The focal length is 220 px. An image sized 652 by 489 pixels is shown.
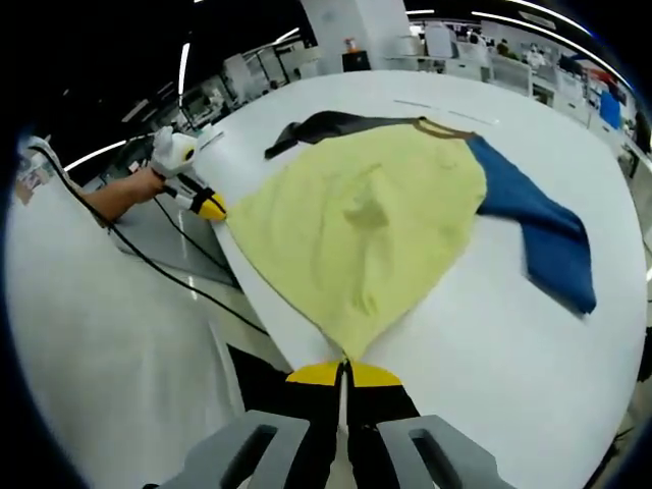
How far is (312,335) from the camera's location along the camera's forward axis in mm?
184

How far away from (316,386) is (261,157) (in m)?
0.51

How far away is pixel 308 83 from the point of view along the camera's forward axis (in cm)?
113.4

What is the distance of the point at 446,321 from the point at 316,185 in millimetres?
250

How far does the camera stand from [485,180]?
0.22 metres

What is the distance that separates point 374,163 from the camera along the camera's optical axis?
0.30 m

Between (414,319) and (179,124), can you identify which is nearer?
(414,319)

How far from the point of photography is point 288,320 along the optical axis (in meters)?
0.20

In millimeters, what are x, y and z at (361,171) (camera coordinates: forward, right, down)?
(296, 34, -131)

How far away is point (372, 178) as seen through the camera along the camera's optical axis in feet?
0.92

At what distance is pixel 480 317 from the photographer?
0.15 m

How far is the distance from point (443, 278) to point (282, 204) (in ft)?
0.78

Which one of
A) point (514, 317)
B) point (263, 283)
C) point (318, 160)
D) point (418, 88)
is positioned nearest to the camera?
point (514, 317)

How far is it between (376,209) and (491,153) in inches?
9.36

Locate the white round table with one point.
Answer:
(531,337)

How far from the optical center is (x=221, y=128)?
99.5 cm

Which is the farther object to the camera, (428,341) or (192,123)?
(192,123)

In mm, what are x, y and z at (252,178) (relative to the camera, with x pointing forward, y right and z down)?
(394, -174, -169)
